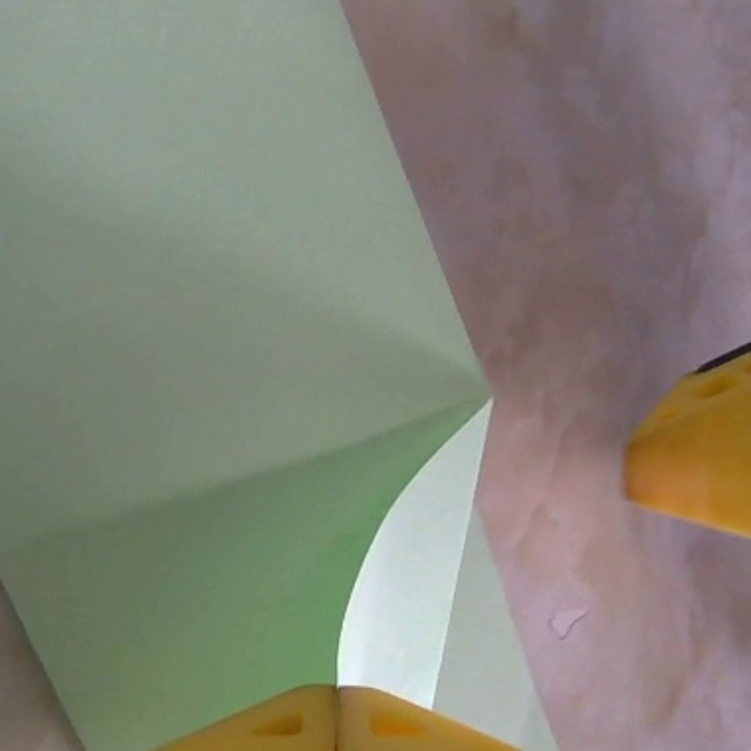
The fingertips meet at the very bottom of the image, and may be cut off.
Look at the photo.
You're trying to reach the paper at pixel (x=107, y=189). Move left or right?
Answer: left
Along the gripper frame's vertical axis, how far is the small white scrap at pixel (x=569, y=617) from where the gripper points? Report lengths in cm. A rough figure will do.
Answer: 5 down
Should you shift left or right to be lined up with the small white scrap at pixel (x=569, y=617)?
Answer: right
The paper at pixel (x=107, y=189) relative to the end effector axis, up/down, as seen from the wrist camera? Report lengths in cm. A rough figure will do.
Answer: 5 up
